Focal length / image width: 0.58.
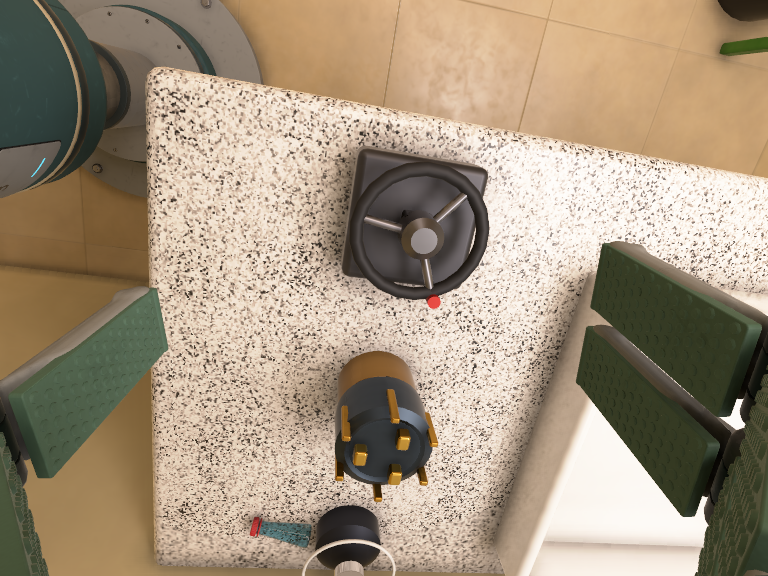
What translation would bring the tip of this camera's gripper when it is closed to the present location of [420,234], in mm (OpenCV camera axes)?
(32, -55, 192)

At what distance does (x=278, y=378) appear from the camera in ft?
1.669

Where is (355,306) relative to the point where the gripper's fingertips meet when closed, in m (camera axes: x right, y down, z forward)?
(-0.028, 0.008, 0.309)

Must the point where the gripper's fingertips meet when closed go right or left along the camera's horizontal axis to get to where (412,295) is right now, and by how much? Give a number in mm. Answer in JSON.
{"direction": "right", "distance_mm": 28}

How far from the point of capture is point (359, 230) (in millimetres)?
376

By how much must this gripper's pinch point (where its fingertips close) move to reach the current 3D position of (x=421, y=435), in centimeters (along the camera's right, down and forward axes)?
(3.7, 12.6, 24.6)

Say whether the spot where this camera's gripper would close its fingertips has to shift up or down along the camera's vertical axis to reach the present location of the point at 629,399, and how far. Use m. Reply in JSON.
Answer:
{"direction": "down", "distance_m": 0.025}

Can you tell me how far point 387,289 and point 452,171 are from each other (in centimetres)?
11.3

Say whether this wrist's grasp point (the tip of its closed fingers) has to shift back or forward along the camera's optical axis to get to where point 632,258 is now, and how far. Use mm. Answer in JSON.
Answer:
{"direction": "back", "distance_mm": 27}

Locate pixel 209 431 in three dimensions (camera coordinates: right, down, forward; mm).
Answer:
(-203, 167, 526)

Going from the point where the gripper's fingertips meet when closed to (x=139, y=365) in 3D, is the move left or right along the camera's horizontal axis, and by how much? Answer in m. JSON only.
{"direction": "left", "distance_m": 0.082}

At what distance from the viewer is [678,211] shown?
480 mm

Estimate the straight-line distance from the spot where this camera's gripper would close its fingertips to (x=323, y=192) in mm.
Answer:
285

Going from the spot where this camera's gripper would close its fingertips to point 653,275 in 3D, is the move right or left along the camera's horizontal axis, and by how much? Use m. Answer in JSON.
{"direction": "right", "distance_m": 0.084}

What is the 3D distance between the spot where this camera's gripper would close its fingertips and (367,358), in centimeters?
32.7

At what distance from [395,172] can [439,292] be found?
0.113 metres

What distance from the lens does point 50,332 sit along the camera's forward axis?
1.049m

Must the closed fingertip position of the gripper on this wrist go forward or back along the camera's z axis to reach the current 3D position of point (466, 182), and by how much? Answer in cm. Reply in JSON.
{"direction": "forward", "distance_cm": 19.4}

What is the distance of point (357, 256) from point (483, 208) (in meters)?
0.113

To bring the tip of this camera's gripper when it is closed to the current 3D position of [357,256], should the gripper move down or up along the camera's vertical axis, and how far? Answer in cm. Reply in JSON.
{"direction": "up", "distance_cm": 3.8}
